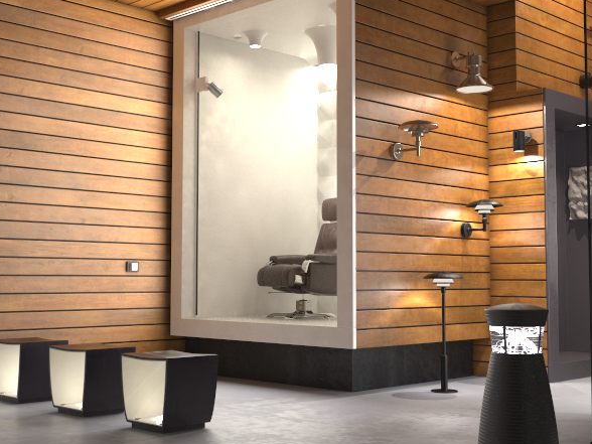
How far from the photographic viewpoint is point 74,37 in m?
6.96

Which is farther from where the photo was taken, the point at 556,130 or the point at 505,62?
the point at 556,130

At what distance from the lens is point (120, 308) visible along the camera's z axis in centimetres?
719

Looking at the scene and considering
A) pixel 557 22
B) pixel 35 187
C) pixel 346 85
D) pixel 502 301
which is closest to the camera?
pixel 346 85

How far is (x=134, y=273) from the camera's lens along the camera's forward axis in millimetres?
7282

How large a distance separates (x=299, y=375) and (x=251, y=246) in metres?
1.66

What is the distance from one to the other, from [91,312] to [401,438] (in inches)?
129

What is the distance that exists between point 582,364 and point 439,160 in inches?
82.3

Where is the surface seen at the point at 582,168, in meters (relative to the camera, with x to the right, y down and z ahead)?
(2.60, -0.48, 8.16)

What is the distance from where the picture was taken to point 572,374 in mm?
7200

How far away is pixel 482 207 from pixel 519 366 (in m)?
3.28

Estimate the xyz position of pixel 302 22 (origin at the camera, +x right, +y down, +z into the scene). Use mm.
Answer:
(53, -1653, 7391)

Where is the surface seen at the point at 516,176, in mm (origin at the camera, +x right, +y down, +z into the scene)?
(1776, -365, 7221)

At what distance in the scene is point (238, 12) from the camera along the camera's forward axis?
7.10 m

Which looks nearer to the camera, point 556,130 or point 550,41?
point 550,41

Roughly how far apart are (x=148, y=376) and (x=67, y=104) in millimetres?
2815

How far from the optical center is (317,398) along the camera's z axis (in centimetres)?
600

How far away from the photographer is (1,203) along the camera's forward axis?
21.2 feet

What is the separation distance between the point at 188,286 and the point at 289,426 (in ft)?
9.21

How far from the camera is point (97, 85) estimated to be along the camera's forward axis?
7.10 m

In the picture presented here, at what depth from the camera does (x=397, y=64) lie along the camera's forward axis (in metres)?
6.57

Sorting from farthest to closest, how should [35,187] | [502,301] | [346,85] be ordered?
[502,301]
[35,187]
[346,85]
